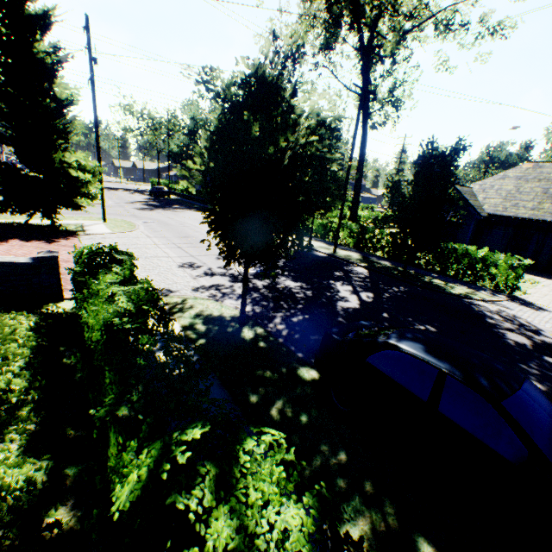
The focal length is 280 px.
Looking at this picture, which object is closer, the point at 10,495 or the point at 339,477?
the point at 10,495

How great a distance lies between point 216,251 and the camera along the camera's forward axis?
15.2 metres

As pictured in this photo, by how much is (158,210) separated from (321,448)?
30.0 metres

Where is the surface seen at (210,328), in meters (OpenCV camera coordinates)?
(-1.72, 1.36, 7.20)

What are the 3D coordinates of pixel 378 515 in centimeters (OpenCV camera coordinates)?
(126, 294, 339)

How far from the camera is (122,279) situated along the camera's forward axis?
566 centimetres

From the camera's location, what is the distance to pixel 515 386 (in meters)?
3.68

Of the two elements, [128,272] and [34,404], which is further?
[128,272]

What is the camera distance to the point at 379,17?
1741cm

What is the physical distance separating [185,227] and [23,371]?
1796 cm

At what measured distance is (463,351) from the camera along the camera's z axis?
432cm

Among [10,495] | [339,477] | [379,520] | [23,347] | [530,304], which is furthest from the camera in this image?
[530,304]

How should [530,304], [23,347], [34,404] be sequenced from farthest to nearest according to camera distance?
[530,304], [23,347], [34,404]

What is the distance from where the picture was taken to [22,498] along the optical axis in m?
2.86

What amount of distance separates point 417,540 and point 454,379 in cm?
189

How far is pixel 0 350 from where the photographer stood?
15.7 feet

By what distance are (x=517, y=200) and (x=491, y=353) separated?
19.7 meters

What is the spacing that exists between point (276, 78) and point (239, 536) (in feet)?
21.6

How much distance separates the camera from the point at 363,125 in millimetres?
20969

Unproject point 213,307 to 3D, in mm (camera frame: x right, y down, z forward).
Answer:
(-1897, 955, 8375)

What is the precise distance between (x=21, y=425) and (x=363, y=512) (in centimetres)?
451

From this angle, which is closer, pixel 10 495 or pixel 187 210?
pixel 10 495

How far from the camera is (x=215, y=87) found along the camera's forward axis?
215 inches
